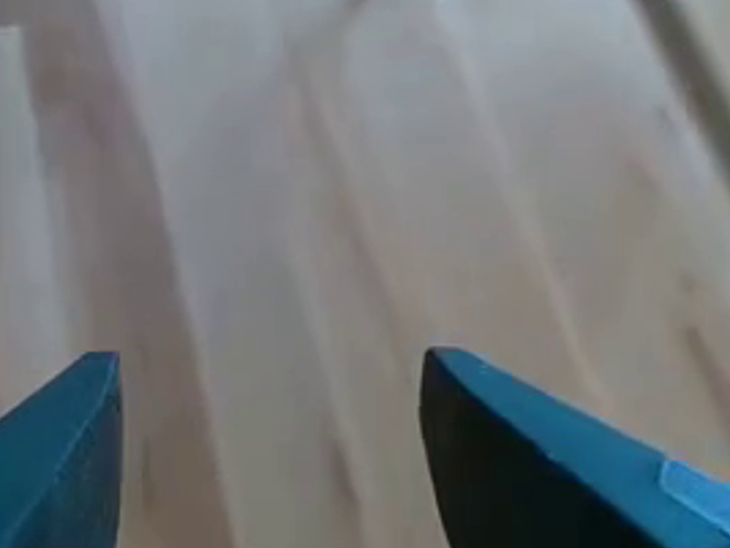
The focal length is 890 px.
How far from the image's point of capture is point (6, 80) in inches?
13.14

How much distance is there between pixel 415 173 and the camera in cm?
35.5

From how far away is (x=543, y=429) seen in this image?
8.6cm

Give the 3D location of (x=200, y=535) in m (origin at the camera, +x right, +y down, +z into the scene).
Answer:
(-0.054, 0.085, 0.286)

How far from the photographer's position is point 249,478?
0.296 m

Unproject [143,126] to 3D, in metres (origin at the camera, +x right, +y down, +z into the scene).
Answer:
(-0.088, -0.058, 0.338)

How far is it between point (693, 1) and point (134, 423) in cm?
20.6

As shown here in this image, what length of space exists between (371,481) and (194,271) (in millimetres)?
96

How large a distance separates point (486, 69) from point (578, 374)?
0.132m

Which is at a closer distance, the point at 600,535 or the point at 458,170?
the point at 600,535

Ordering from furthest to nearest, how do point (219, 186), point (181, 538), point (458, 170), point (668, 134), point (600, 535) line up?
point (668, 134), point (458, 170), point (219, 186), point (181, 538), point (600, 535)

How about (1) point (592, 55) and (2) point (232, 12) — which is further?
(1) point (592, 55)

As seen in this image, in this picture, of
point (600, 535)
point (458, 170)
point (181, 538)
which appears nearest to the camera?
point (600, 535)

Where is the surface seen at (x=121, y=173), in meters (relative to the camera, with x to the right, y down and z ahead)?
(-0.094, -0.039, 0.329)

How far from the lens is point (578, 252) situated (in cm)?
35.6

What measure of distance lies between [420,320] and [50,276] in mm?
136

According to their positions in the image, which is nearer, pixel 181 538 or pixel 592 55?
pixel 181 538

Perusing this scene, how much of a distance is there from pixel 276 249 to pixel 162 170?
5.4cm

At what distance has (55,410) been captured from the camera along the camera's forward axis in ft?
0.271

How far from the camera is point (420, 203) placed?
0.350 meters

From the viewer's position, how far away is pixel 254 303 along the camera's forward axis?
320 mm

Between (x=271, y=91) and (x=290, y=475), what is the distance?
15.3 centimetres

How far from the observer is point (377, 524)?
0.300 metres
